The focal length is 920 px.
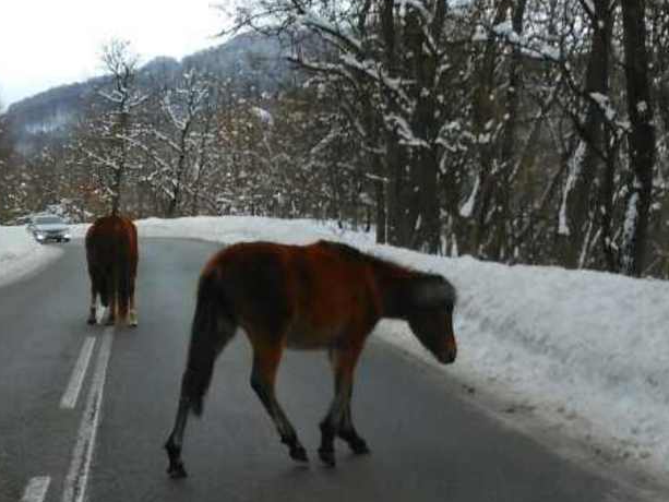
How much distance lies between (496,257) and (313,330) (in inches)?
766

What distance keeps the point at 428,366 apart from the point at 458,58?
583 inches

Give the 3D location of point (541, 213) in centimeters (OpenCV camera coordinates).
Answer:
(617, -112, 2759)

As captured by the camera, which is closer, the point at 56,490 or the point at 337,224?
the point at 56,490

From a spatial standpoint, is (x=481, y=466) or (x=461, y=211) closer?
(x=481, y=466)

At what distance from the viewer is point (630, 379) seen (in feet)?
25.5

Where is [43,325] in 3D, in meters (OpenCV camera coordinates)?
(-4.06, 1.04, 12.73)

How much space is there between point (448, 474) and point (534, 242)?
26258mm

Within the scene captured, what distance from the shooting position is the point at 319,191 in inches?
1920

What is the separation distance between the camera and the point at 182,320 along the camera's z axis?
530 inches

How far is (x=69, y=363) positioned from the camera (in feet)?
31.7

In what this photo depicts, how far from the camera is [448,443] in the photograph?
651cm

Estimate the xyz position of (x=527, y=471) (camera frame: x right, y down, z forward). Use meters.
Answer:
(1.21, 1.39, 5.79)

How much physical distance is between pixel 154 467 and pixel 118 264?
731cm

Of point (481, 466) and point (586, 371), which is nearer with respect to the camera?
point (481, 466)

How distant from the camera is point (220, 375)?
903cm

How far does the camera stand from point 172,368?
9480mm

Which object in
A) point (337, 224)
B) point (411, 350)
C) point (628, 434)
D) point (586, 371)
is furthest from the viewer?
point (337, 224)

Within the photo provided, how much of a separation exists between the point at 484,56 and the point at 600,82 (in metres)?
7.53

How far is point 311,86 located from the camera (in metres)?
30.4

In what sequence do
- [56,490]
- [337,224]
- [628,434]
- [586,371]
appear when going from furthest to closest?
[337,224] > [586,371] > [628,434] > [56,490]

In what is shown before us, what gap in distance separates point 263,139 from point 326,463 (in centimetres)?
5758

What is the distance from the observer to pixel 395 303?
255 inches
